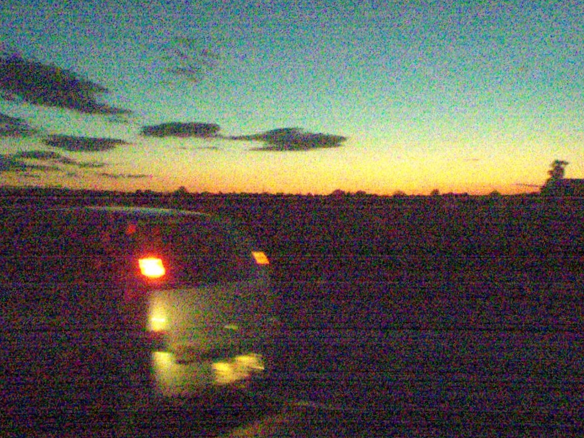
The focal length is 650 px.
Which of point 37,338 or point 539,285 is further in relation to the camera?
point 539,285

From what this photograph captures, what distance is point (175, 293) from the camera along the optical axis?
4152 millimetres

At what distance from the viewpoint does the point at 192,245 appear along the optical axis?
422cm

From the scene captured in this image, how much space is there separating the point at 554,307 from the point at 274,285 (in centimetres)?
903

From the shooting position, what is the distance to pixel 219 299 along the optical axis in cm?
392

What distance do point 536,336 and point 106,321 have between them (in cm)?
627

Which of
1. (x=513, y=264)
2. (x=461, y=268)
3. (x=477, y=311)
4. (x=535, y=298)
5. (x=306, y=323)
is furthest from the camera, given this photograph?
(x=513, y=264)

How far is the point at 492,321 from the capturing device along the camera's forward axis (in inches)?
396

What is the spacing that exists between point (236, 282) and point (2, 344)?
7.32 ft

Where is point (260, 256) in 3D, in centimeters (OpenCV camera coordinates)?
(-19, 22, 401)

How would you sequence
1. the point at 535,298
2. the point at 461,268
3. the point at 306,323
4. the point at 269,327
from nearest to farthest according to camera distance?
1. the point at 269,327
2. the point at 306,323
3. the point at 535,298
4. the point at 461,268

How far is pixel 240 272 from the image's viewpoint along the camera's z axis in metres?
3.93

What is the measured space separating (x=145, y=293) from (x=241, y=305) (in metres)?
0.81

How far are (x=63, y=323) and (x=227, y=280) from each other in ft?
4.54

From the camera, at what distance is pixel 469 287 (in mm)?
12796

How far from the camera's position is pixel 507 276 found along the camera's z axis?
13575mm

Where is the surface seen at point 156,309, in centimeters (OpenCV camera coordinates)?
(-87, 55, 417)

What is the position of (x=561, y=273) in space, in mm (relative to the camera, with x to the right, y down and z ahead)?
(5379, 1051, 12966)

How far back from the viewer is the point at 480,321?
398 inches

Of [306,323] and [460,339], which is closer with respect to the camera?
[306,323]

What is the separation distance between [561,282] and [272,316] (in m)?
10.6

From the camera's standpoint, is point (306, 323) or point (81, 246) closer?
point (306, 323)

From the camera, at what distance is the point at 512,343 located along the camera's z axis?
26.8 ft
